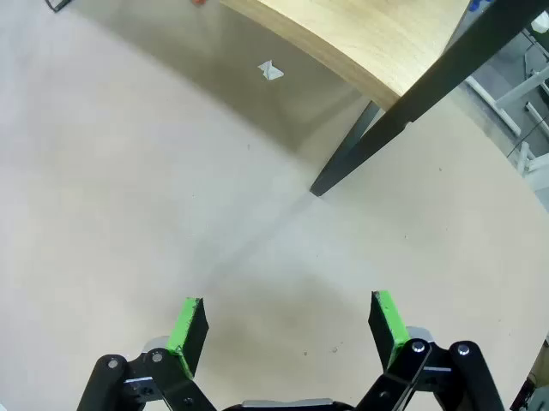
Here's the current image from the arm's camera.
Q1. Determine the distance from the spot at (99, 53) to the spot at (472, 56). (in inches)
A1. Around 13.3 inches, point to point.

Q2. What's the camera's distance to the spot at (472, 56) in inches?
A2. 2.8 inches or so.

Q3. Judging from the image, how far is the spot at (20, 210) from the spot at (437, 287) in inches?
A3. It comes to 16.6 inches.

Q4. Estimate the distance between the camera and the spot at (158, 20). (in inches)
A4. It's about 10.9 inches away.

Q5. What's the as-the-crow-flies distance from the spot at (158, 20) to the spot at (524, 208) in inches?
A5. Roughly 19.5 inches.

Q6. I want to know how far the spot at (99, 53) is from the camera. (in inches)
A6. It's roughly 10.3 inches from the lens.

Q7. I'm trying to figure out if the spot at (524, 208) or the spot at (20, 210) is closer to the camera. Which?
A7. The spot at (20, 210) is in front.

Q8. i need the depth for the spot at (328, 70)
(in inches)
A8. About 11.5 inches.

